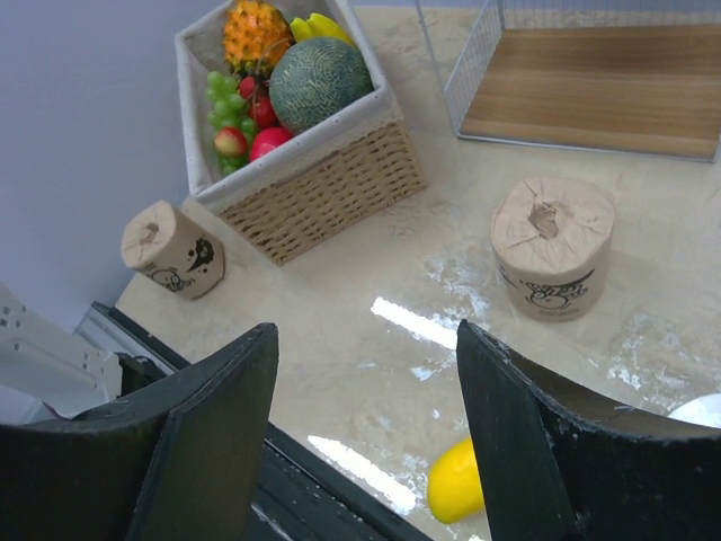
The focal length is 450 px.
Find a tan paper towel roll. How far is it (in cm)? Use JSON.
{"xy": [552, 228], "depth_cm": 39.5}
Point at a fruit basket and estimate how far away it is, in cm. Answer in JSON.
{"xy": [349, 166], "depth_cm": 52.9}
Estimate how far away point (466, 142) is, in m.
0.607
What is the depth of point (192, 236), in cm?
62.7
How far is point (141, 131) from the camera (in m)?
0.725
